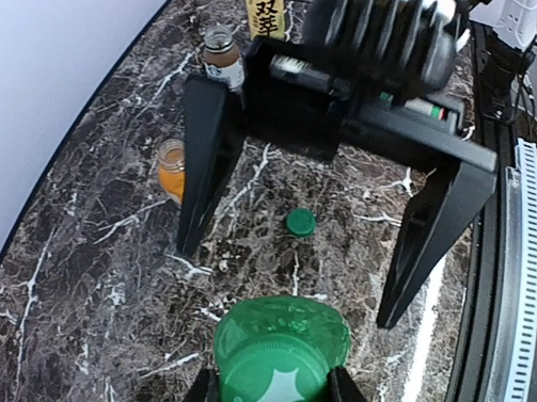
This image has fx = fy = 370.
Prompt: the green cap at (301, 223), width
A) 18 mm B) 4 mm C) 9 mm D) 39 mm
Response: D) 39 mm

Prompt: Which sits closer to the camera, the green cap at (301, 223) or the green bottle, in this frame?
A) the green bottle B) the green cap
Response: A) the green bottle

